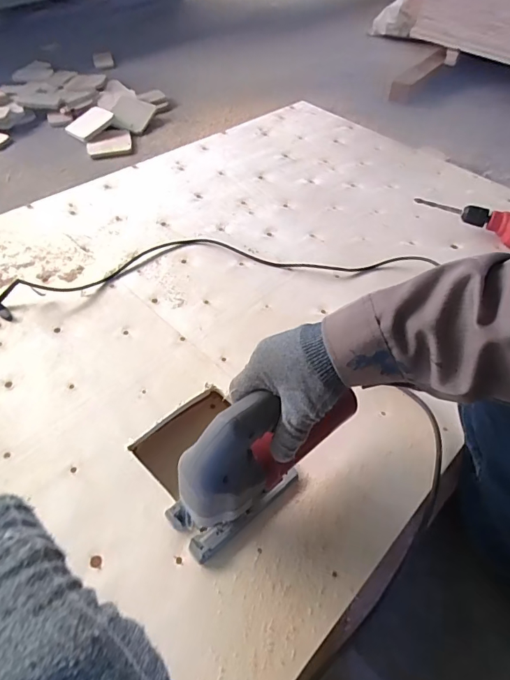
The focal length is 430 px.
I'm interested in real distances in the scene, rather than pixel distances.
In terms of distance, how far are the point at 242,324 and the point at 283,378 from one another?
357mm

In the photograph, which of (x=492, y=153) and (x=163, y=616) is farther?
(x=492, y=153)

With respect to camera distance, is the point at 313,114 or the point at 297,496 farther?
the point at 313,114

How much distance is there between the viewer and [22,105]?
4.844 ft

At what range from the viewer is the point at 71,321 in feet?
2.354

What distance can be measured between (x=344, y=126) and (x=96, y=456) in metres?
1.058

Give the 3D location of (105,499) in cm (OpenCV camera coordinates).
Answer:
(-18.0, 19.0, 53.8)

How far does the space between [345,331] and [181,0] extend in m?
2.329

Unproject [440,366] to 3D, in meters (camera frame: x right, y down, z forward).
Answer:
(0.149, 0.020, 0.349)

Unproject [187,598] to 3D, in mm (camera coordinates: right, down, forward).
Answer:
(-70, 267, 471)

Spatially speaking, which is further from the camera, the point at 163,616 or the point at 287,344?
the point at 163,616

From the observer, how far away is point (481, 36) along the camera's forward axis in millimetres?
1380

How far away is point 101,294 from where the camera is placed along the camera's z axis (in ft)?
2.494

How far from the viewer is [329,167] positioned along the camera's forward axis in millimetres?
1054

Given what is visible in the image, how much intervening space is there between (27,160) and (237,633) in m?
1.441

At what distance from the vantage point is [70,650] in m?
0.114

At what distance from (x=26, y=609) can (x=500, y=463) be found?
0.454 metres

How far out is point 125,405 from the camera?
62.2 cm

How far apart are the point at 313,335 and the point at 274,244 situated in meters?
0.506

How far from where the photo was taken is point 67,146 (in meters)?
1.408

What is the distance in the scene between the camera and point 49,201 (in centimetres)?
92.1

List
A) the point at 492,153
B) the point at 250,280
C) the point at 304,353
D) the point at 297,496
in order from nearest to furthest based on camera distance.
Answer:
the point at 304,353 → the point at 297,496 → the point at 250,280 → the point at 492,153

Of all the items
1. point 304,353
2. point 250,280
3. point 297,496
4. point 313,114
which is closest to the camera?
point 304,353
